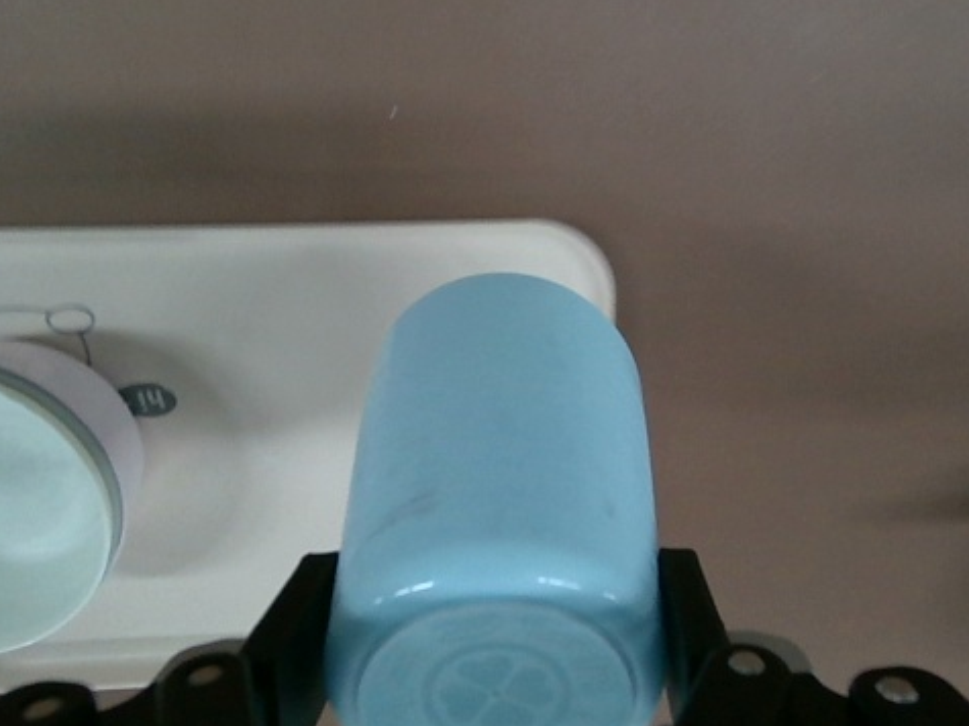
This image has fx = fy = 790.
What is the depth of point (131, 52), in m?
0.297
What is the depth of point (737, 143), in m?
0.326
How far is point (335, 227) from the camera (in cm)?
32.1
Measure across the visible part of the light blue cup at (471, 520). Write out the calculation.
Physical size ≈ 5.6 cm
Edge pixels: (345, 520), (655, 520)
Size in the image = 655 − 345 = 310 px
